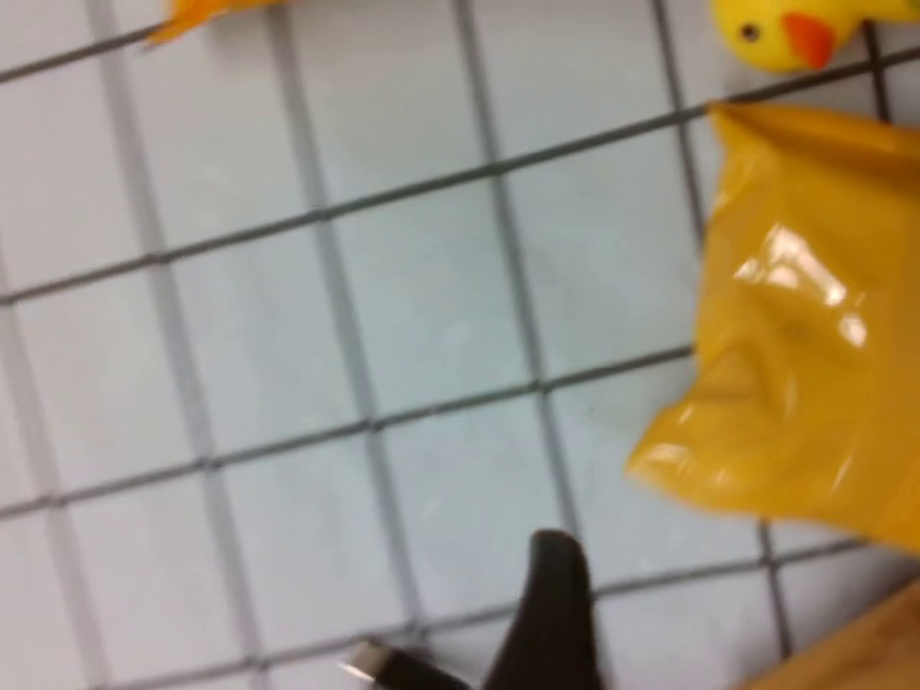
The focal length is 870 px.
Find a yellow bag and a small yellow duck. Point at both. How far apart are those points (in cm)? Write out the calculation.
Yellow bag: pixel (805, 374), depth: about 17.7 cm
Small yellow duck: pixel (789, 26), depth: about 16.1 cm
Gap in the image plane: about 6.5 cm
Depth gap = 17.7 - 16.1 = 1.6 cm
Straight-line distance = sqrt(gap in the image plane^2 + depth gap^2) = sqrt(6.5^2 + 1.6^2) = 6.7 cm
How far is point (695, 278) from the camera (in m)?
0.193
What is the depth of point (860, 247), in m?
0.172
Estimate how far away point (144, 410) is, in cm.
21.2
